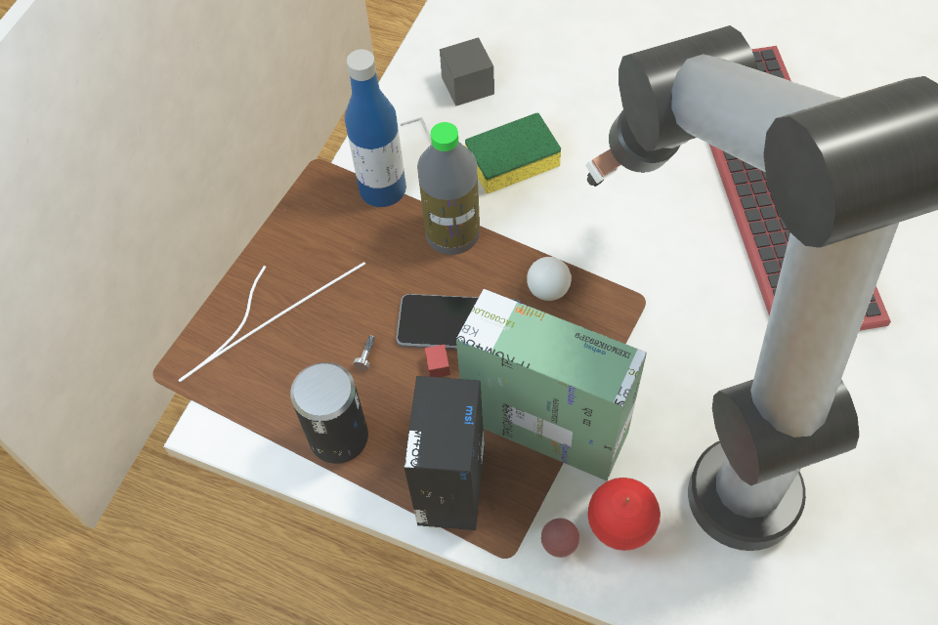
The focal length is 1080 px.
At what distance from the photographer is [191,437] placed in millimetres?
1205

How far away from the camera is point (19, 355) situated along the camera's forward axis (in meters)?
1.46

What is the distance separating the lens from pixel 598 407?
3.343 ft

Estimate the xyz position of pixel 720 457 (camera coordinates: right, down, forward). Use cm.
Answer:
(26.5, 15.3, 113.3)

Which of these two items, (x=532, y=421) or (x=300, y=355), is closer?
(x=532, y=421)

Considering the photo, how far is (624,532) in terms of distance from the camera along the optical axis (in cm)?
107.3

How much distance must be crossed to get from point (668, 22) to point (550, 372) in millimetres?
693

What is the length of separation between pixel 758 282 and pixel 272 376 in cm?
57.9

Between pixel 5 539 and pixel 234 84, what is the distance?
33.53 inches

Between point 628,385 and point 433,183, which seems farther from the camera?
point 433,183

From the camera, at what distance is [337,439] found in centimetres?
112.1

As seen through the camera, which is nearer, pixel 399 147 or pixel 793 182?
pixel 793 182

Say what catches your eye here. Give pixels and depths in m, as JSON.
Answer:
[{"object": "ball", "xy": [548, 278], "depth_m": 1.233}]

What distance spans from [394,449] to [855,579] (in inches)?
19.65

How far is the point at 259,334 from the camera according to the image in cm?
126.4

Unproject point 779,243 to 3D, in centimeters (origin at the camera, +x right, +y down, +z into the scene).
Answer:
(37.0, -8.2, 128.6)

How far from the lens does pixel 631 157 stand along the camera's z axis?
1083 millimetres

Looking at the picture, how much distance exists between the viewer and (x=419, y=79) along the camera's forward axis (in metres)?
1.46
